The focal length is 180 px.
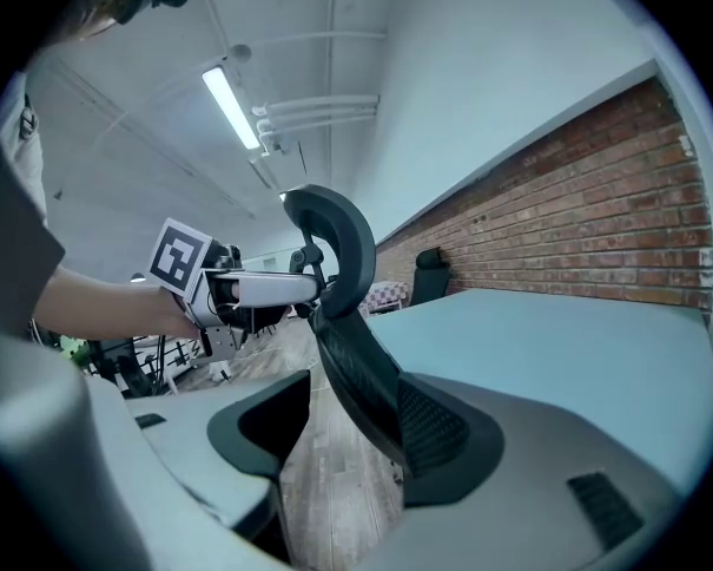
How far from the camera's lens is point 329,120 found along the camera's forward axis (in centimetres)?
140.8

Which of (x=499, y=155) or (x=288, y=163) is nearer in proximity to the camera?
(x=499, y=155)

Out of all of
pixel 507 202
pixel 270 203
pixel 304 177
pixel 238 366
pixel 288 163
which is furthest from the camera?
pixel 270 203

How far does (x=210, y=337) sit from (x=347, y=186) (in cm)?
407.4

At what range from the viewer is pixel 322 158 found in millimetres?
2671

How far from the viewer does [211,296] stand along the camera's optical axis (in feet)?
0.459

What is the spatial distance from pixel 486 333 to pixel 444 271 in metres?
0.792

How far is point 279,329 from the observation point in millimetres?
3793

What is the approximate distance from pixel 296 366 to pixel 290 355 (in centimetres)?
40.0

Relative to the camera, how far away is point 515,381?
9.56 inches

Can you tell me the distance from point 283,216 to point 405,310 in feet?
15.573

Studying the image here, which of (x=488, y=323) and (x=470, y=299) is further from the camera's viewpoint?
(x=470, y=299)

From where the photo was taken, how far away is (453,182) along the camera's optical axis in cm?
85.5

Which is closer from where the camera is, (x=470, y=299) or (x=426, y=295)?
(x=470, y=299)

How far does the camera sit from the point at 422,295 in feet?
4.567

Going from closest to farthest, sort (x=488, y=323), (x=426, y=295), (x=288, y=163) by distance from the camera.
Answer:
(x=488, y=323)
(x=426, y=295)
(x=288, y=163)

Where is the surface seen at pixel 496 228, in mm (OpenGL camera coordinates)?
(735, 302, -780)

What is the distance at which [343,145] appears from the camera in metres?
2.269

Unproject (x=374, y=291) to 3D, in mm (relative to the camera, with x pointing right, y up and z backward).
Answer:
(206, -76, -2087)

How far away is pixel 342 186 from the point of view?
11.681ft

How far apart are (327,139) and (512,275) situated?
2.866 metres

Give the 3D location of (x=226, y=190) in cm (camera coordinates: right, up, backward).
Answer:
(-262.0, 191.7, -294.0)

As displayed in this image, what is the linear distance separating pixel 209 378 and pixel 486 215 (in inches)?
128.13
